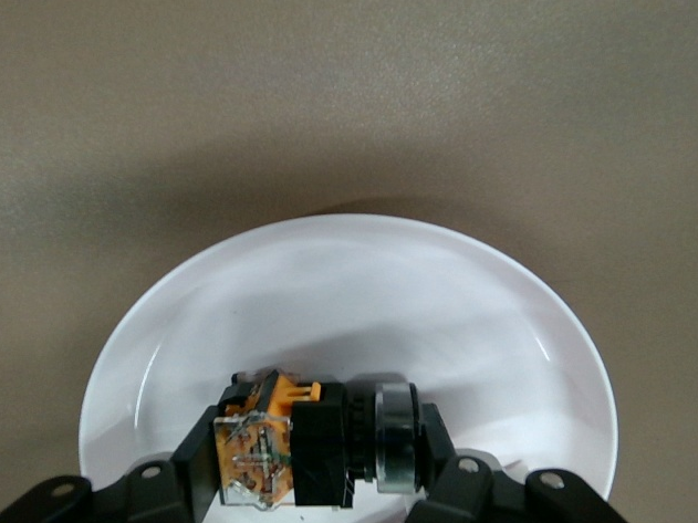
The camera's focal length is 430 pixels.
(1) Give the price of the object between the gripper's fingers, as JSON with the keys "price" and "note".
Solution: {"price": null, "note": "The price can't be told from the photo."}
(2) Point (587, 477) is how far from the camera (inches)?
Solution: 6.3
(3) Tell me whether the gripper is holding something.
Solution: Yes, it is.
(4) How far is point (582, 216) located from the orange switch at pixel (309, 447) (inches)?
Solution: 4.7
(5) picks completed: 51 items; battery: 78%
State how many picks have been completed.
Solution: 51 items
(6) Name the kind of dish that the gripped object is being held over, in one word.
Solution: Plate
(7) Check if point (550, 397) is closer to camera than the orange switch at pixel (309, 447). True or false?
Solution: False.
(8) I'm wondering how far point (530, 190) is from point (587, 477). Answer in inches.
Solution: 4.4
